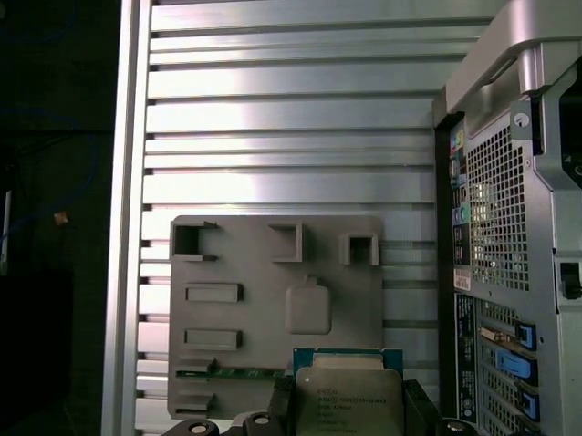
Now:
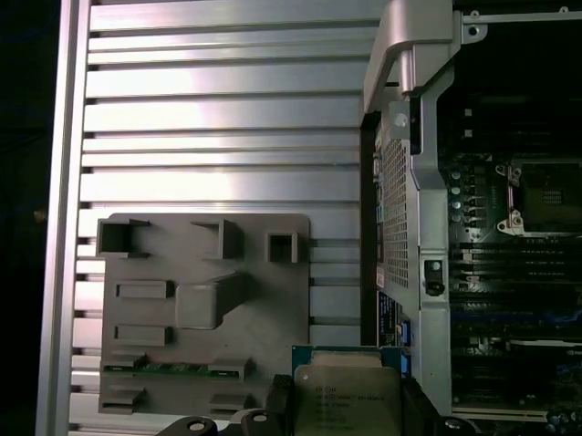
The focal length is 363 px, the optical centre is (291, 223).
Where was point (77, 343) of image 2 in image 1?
[142, 347]
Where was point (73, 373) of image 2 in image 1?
[138, 378]
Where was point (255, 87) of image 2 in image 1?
[323, 87]
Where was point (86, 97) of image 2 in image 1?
[148, 97]
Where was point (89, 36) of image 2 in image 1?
[151, 36]
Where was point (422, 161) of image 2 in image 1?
[546, 162]
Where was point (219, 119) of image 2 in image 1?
[286, 119]
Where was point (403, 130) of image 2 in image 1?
[524, 130]
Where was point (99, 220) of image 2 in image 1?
[172, 222]
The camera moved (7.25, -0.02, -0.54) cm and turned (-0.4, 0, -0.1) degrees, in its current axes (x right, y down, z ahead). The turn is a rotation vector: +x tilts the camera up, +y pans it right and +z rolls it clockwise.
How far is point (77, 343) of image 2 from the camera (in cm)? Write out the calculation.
Match in image 1: (142, 347)
Lens distortion: small
Without the rotation = (142, 347) rotated by (0.4, 0, 0.1) degrees = (142, 344)
Disparity in x = 142 - 77 = 65 px
Pixels from centre = 142 - 291 = -149 px
Depth = (focal length * move right - pixels from centre * move ahead) / disparity = (363 * 7.25 - (-149) * (-0.54)) / 65 = (2631.75 - 80.46) / 65 = 2551.29 / 65 = 39.3 cm
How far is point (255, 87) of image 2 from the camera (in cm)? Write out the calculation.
Match in image 1: (323, 87)
Lens distortion: small
Without the rotation = (323, 87) rotated by (0.4, 0, 0.1) degrees = (323, 84)
Disparity in x = 323 - 255 = 68 px
Pixels from centre = 323 - 291 = 32 px
Depth = (focal length * move right - pixels from centre * move ahead) / disparity = (363 * 7.25 - 32 * (-0.54)) / 68 = (2631.75 - (-17.28)) / 68 = 2649.03 / 68 = 39.0 cm
